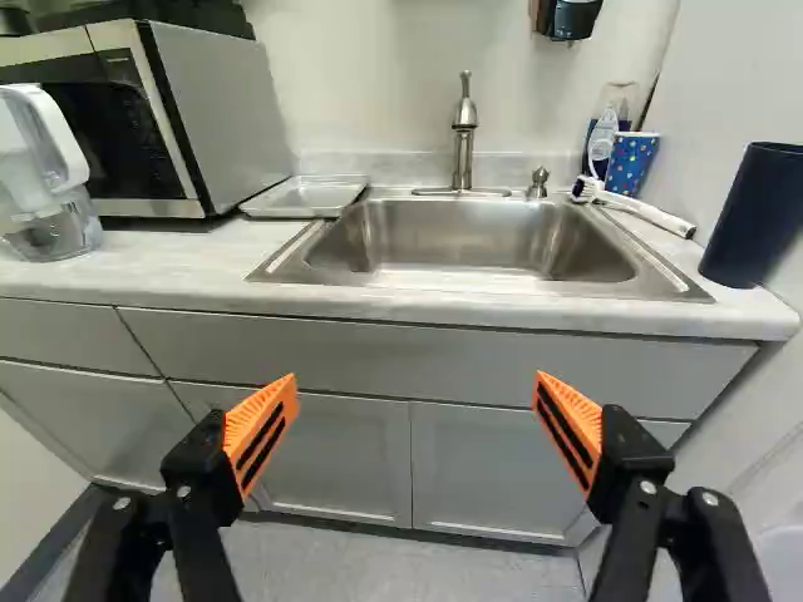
If a sonar at the camera pinged, whose echo would come back last, the blue dotted cup or the navy tumbler?
A. the navy tumbler B. the blue dotted cup
B. the blue dotted cup
If you counted objects on each side of the photo's vertical midline, which side's count, right or left, would leave out the microwave at pixel (168, 105)?
A. left B. right
B. right
When a scanner sweeps this picture from top to bottom, does it reach the blue dotted cup later than the navy tumbler?
A. yes B. no
B. no
If the camera pans right, does the navy tumbler leave the frame earlier or later than whatever is at the centre right now?
A. later B. earlier
A. later
